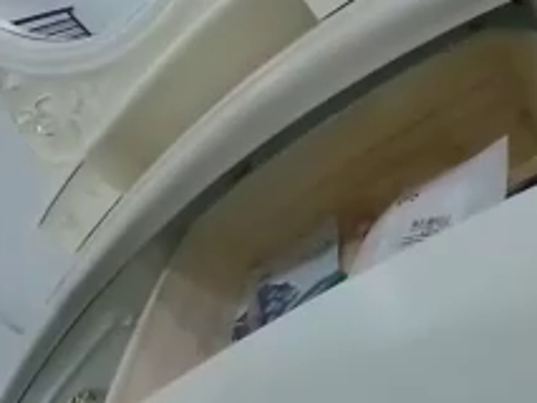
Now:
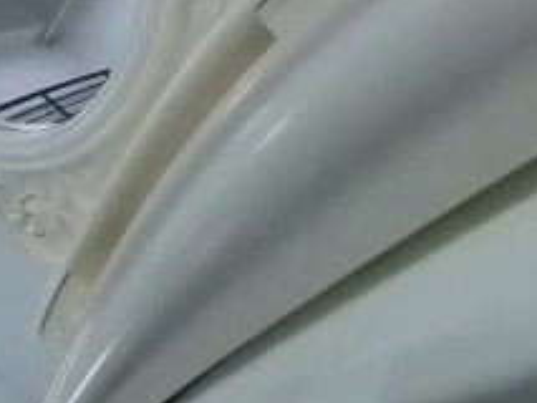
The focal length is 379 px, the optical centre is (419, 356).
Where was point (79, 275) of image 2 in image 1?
[93, 172]
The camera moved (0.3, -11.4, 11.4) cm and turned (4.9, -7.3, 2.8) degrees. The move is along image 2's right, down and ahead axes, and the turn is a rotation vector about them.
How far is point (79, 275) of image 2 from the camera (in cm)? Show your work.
Match in image 1: (93, 172)
Lens distortion: too large to triangulate
Estimated depth ~ 38.9 cm
